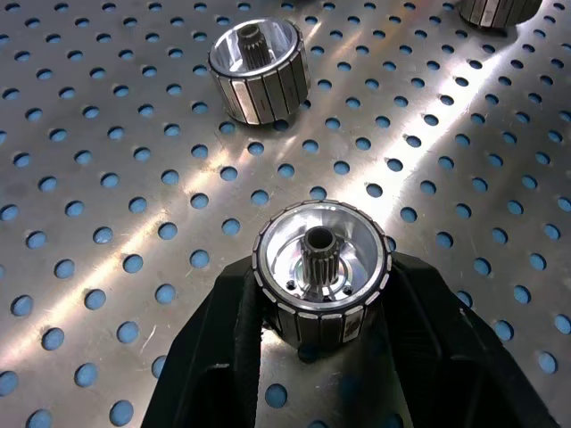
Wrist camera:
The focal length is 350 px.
> I need the width of the metal roller at column 256, row 60.
roughly 3.6 cm
